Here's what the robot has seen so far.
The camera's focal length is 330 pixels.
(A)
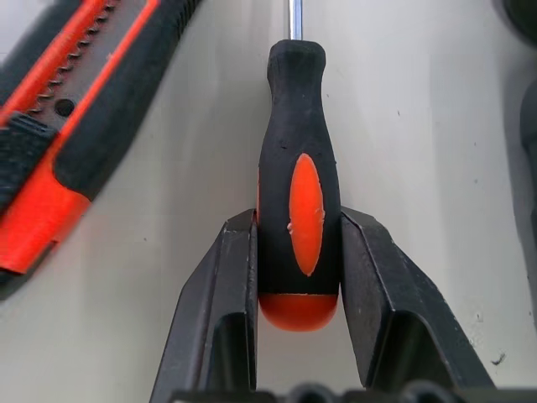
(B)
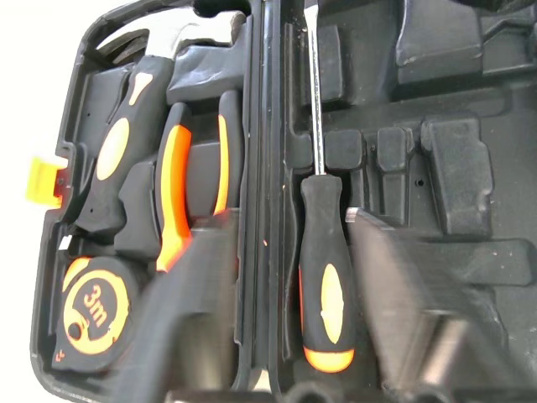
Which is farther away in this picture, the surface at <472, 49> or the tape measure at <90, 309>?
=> The tape measure at <90, 309>
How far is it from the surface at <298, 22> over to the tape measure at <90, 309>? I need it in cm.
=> 19.4 centimeters
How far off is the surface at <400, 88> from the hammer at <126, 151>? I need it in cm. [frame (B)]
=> 15.4 centimeters
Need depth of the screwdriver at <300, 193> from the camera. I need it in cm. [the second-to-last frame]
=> 8.1 centimeters
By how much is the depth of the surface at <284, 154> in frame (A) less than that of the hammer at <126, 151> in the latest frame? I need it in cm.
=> 11.2 centimeters
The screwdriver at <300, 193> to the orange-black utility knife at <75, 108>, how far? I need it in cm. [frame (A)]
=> 6.1 centimeters
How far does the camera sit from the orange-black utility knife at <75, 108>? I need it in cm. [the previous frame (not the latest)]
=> 8.5 centimeters
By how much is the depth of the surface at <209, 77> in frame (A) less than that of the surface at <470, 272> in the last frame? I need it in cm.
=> 2.8 centimeters
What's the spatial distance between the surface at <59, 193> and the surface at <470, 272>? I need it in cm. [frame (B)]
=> 22.7 centimeters
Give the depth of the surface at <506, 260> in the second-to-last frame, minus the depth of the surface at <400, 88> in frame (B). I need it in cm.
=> -3.9 centimeters
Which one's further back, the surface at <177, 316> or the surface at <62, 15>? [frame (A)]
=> The surface at <62, 15>
